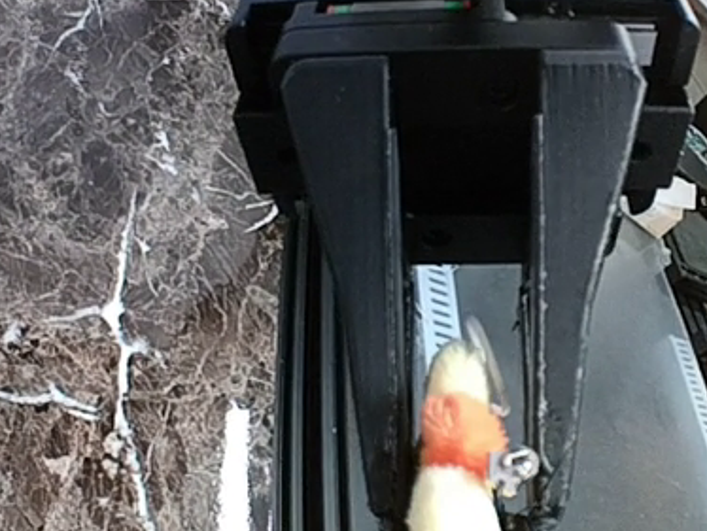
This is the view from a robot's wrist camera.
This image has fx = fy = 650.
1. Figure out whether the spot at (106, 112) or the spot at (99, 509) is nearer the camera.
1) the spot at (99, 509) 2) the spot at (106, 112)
1
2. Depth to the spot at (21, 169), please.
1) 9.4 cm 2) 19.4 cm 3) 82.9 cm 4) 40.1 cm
4
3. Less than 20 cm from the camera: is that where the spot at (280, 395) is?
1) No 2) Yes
1
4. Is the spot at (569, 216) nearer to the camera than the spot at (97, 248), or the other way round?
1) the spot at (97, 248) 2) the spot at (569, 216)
2
